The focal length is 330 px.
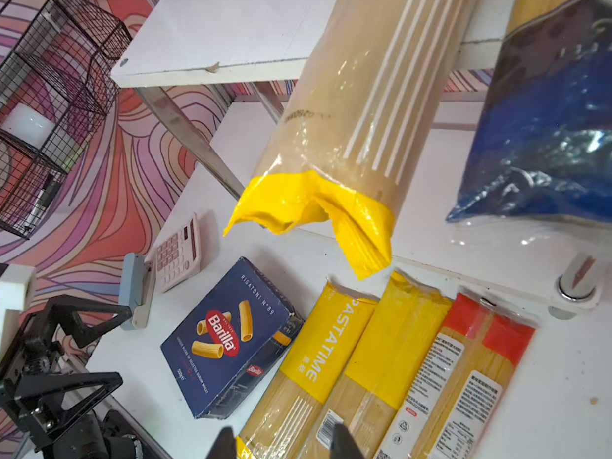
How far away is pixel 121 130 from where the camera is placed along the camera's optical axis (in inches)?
28.60

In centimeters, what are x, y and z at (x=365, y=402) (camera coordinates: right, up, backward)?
(7.3, -20.6, -41.6)

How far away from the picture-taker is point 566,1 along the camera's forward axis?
0.454 ft

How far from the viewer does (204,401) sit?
448 mm

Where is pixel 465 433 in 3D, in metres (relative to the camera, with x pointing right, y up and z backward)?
(0.173, -0.211, -0.368)

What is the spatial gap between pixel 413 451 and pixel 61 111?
770 mm

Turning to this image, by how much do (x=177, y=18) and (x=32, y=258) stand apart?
0.55m

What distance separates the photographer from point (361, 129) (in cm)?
14.3

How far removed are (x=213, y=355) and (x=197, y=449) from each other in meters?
0.15

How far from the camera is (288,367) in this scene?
0.47m

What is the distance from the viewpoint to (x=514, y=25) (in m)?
0.15

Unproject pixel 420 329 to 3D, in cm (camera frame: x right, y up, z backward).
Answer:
(14.4, -12.2, -43.7)

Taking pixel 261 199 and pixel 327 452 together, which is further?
pixel 327 452

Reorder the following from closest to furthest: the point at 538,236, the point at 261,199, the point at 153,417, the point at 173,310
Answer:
the point at 538,236 < the point at 261,199 < the point at 153,417 < the point at 173,310

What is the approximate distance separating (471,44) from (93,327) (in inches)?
17.21

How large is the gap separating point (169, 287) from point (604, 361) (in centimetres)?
66.9

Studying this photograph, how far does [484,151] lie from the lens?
0.13 metres

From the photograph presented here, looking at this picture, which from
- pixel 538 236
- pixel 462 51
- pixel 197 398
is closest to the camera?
pixel 538 236

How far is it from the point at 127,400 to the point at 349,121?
2.196 feet

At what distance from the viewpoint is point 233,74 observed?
28.3 cm

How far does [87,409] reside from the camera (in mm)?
294

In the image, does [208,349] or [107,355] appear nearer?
[208,349]

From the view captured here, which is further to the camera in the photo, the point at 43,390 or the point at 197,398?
the point at 197,398
